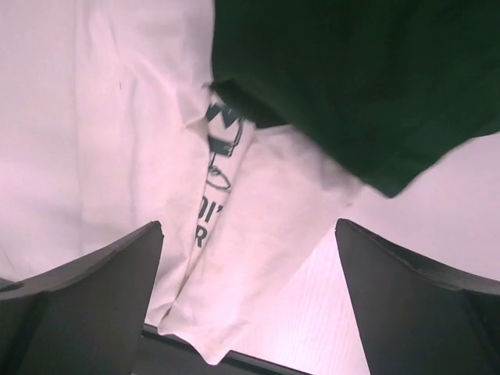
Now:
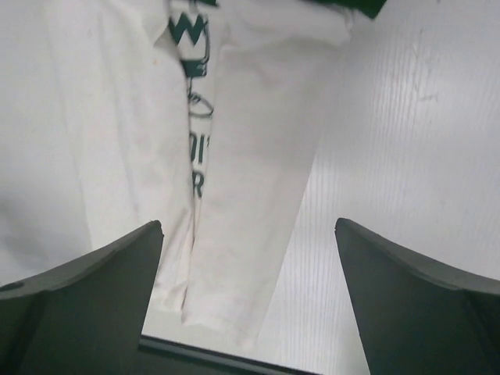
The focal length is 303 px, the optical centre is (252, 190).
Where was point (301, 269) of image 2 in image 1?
hidden
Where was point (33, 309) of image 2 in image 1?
on the gripper
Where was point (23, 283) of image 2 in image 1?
on the gripper
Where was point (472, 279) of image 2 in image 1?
on the gripper
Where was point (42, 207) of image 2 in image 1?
[78, 199]
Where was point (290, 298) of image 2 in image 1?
[344, 317]
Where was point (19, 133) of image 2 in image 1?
[57, 120]
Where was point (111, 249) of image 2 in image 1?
on the gripper
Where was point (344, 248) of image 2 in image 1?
on the gripper
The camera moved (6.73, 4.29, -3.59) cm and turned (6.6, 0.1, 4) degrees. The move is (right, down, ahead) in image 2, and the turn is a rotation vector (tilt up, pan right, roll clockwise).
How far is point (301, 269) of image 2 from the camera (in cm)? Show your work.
Same point in image 1: hidden, so can't triangulate
Depth by eye ≈ 32.3 cm
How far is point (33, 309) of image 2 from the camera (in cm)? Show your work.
Same point in image 1: it moves with the camera, so can't triangulate
Depth by eye ≈ 6.0 cm
